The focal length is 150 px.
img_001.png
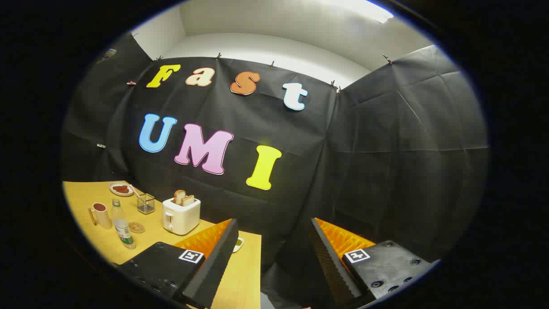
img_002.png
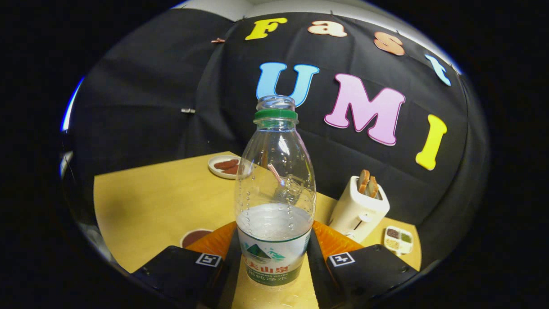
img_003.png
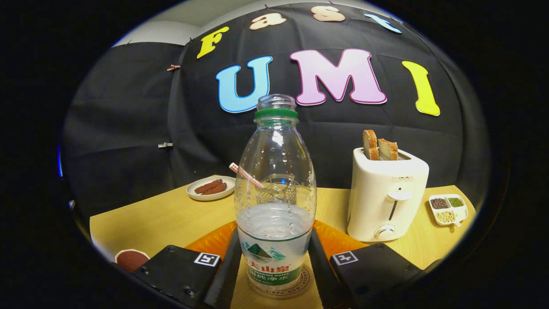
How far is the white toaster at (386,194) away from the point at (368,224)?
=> 6.5 cm
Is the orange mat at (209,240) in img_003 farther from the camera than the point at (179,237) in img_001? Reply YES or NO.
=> NO
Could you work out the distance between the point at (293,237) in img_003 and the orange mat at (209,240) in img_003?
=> 6.9 cm
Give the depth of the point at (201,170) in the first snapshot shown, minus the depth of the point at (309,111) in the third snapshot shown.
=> 31.9 cm
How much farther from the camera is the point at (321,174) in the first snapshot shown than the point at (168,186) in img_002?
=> 55.6 cm
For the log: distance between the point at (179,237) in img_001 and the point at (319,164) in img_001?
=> 97.0 cm
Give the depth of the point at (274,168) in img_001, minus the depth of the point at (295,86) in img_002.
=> 26.8 cm
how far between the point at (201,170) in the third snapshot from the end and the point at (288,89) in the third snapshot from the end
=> 91.1 cm
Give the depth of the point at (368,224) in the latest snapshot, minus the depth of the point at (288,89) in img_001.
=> -86.4 cm
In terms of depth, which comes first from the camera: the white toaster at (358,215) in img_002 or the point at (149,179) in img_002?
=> the white toaster at (358,215) in img_002
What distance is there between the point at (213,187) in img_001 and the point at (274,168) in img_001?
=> 41.4 cm
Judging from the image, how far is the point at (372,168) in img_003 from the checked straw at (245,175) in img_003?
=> 16.8 cm
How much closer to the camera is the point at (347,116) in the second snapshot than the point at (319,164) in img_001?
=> 40.0 cm
